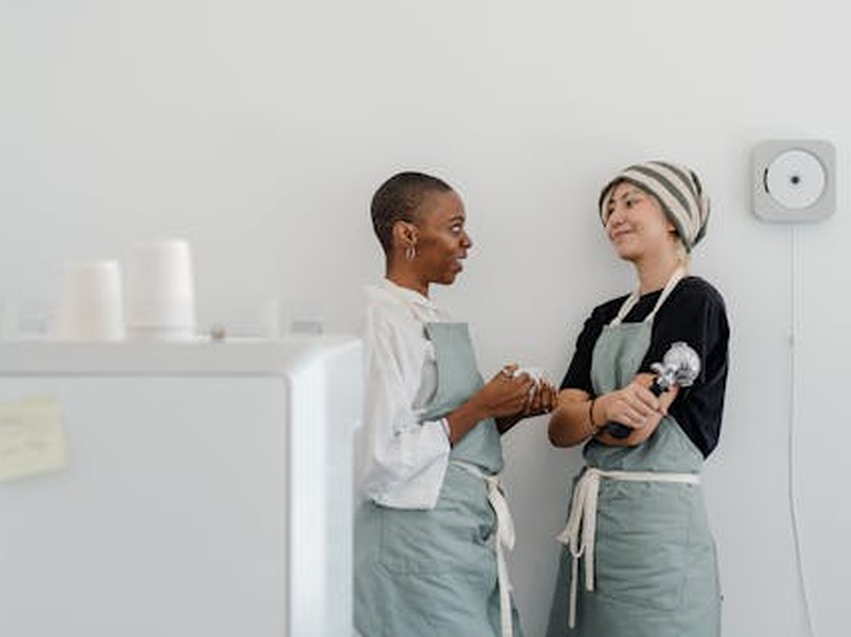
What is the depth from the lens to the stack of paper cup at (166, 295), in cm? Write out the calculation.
Opposite edges: (161, 239), (161, 340)
Actual size parallel to the image plane ≈ 9.9 cm
Size in pixels = 340 - 239 = 101 px
Focal length ≈ 1140 px
Depth = focal length × actual size / size in pixels = 1140 × 9.9 / 101 = 111.7 cm
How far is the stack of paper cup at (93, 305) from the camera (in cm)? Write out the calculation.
Opposite edges: (89, 260), (88, 341)
Actual size parallel to the image plane ≈ 7.8 cm
Size in pixels = √((89 - 88)² + (341 - 260)²) = 81 px
Depth = focal length × actual size / size in pixels = 1140 × 7.8 / 81 = 109.8 cm
